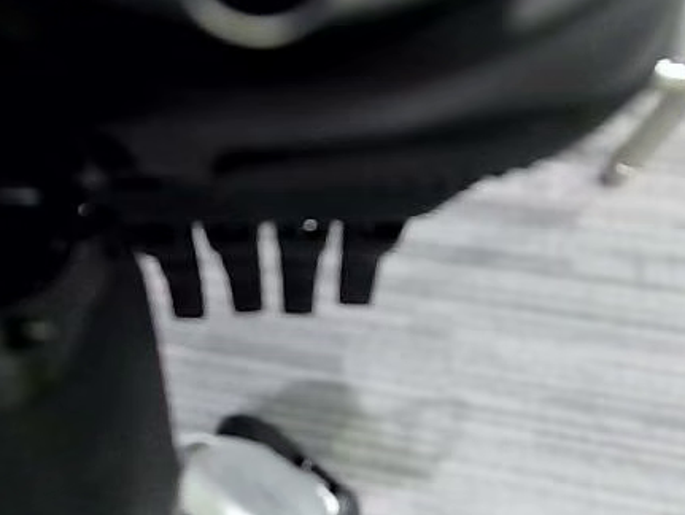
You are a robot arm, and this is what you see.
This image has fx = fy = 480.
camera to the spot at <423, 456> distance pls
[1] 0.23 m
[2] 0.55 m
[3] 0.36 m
2
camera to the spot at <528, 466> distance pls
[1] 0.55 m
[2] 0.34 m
1
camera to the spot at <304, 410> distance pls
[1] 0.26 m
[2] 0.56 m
2
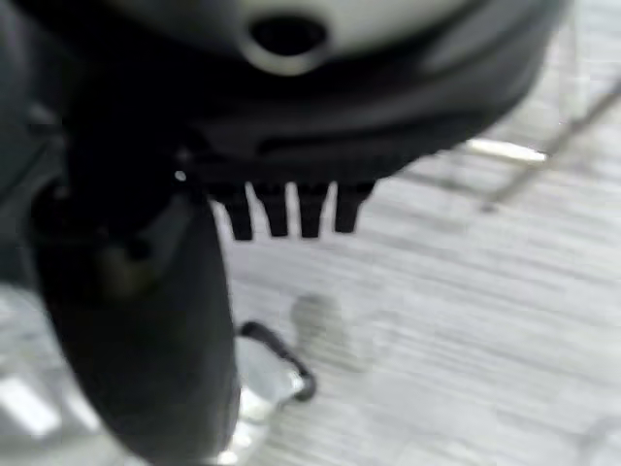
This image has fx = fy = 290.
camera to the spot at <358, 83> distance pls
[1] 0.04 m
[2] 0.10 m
1
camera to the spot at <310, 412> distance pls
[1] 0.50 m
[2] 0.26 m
1
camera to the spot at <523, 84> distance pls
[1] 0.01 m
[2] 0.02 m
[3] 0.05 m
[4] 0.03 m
3
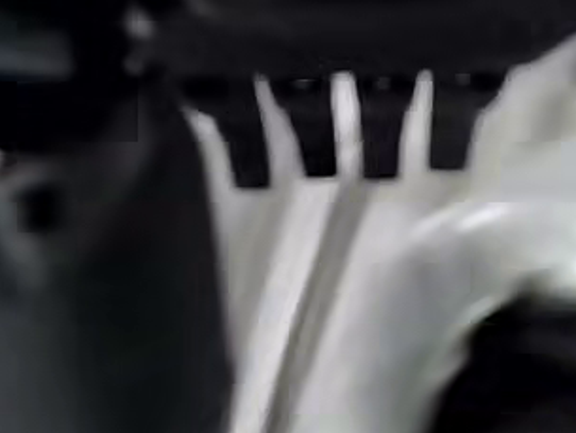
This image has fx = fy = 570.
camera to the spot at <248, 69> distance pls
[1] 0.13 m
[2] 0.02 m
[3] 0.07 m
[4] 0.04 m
3
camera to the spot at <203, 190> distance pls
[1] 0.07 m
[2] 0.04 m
1
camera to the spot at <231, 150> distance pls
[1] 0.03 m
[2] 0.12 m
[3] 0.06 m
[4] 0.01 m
2
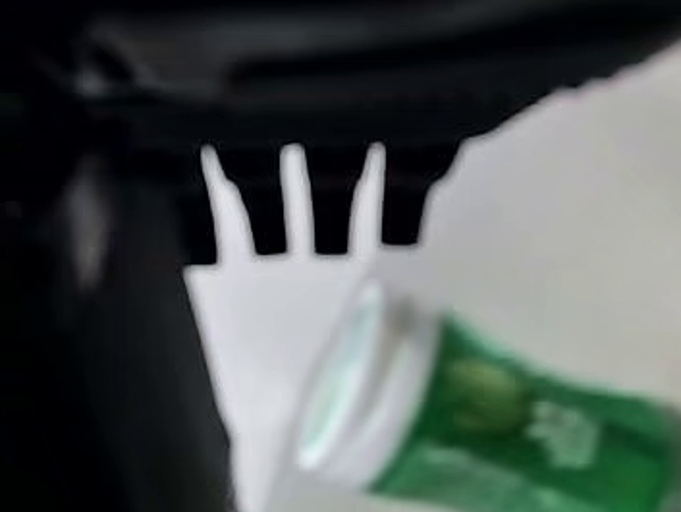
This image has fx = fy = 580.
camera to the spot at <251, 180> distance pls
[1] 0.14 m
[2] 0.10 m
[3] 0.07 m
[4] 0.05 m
2
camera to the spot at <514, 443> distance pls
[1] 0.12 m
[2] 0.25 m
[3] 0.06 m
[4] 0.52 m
1
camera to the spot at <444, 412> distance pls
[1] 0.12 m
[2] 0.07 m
1
